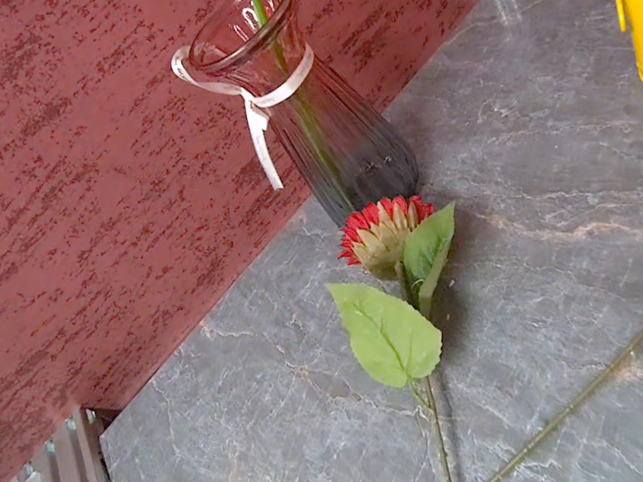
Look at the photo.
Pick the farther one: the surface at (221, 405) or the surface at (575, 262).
the surface at (221, 405)
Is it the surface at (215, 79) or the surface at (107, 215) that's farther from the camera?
the surface at (107, 215)
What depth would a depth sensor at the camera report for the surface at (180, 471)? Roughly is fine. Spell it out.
fifty-two centimetres
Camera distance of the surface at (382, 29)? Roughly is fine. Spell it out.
sixty-seven centimetres
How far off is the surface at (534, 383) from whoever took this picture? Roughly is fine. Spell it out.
thirty-six centimetres
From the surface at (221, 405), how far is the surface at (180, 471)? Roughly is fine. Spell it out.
six centimetres
